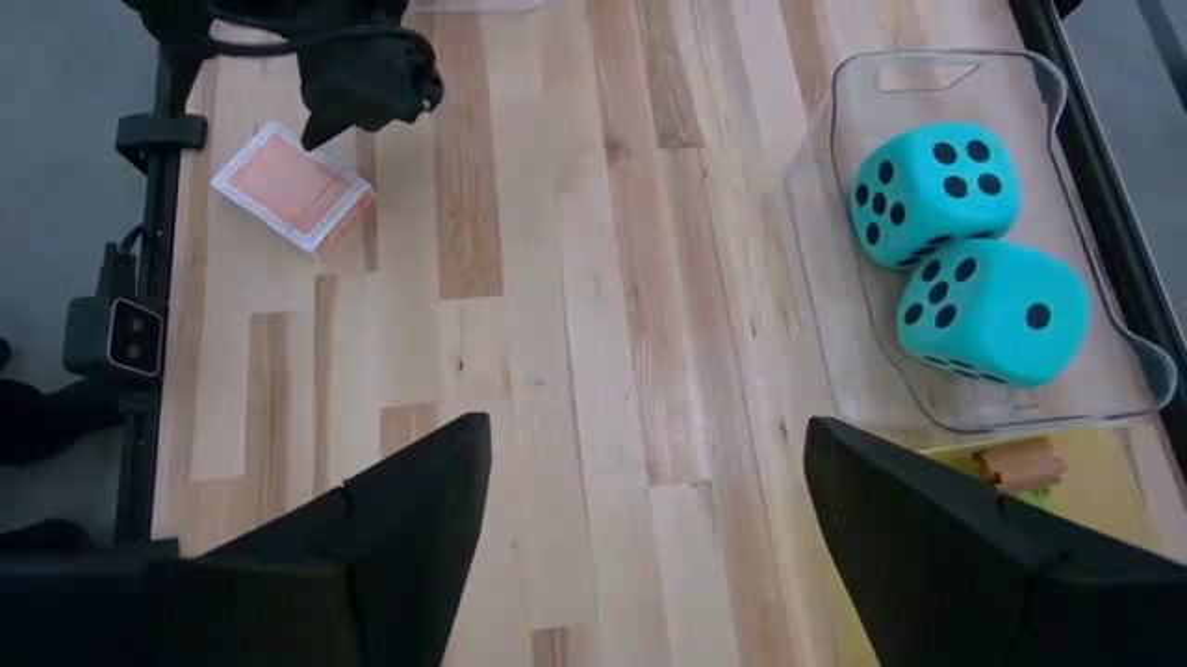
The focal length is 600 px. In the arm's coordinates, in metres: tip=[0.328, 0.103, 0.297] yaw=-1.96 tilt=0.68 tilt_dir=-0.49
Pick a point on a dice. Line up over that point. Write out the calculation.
Dice: at (937, 188)
Going straight down, the gripper lands at: (572, 510)
Offset right in the picture ≈ 0.238 m
Offset up in the picture ≈ 0.206 m
Picture right, in the arm's axes = (cos(yaw), sin(yaw)) = (cos(-1.96), sin(-1.96)) = (-0.379, -0.925)
Picture up, in the arm's axes = (-sin(yaw), cos(yaw)) = (0.925, -0.379)
Move = offset right · picture right + offset up · picture up = 0.238 · (-0.379, -0.925) + 0.206 · (0.925, -0.379) = (0.100, -0.298) m
Target = tip + move = (0.328, 0.103) + (0.100, -0.298) = (0.428, -0.195) m
Distance to move = √(0.100² + (-0.298)²) = 0.314 m
Lined up already (within 0.02 m)? 0.314 ≥ 0.02, so no
